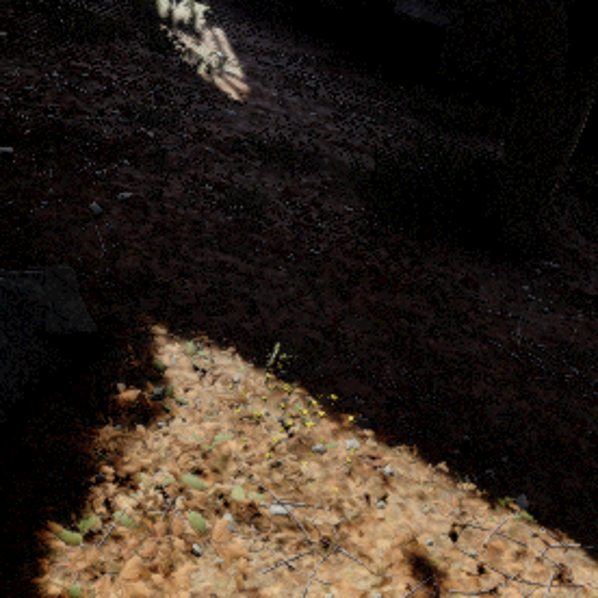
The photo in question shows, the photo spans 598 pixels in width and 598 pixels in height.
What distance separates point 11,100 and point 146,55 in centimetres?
248

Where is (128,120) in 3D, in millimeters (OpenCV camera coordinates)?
(-1513, -1572, 6527)

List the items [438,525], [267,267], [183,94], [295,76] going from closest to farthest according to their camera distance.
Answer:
1. [438,525]
2. [267,267]
3. [183,94]
4. [295,76]

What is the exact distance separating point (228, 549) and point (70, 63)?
238 inches

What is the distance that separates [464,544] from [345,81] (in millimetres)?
7685

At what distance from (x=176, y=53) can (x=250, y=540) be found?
7.11 meters

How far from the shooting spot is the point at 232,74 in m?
8.60

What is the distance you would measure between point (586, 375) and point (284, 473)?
2600 mm

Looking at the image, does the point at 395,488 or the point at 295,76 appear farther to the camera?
the point at 295,76

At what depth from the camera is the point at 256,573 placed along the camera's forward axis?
280cm

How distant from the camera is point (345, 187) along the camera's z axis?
6.60 meters

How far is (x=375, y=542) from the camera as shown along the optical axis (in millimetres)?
3085

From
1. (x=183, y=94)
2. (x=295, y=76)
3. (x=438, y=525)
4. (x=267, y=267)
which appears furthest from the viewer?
(x=295, y=76)

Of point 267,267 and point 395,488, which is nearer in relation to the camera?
point 395,488

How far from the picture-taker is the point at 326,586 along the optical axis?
9.27ft

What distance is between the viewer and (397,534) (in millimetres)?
3137

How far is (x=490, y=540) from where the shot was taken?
3.26 meters

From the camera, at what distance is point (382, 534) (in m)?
3.14

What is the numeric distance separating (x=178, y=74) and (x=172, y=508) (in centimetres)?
605

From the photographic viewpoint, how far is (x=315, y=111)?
8.26 meters

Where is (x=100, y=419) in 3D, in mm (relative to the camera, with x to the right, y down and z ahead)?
(-933, 574, 3275)

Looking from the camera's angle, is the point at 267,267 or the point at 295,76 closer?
the point at 267,267

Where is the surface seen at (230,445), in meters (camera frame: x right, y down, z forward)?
(-0.34, 0.73, 3.40)
